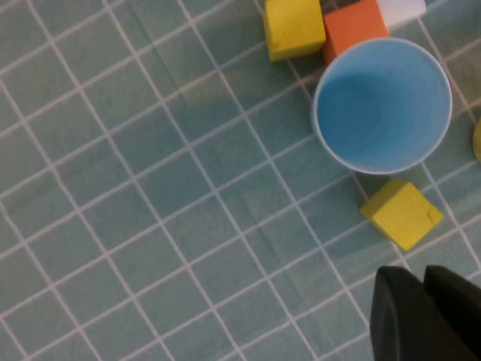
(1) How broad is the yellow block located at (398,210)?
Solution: About 0.044 meters across.
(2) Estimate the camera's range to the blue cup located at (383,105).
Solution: Maybe 0.325 meters.
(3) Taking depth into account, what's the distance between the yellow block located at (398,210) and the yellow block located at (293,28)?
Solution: They're about 0.138 meters apart.
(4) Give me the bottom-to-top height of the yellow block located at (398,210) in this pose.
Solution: It's 0.036 meters tall.
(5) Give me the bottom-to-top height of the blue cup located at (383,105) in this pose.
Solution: It stands 0.077 meters high.
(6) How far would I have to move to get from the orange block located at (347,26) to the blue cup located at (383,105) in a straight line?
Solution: It comes to 0.063 meters.
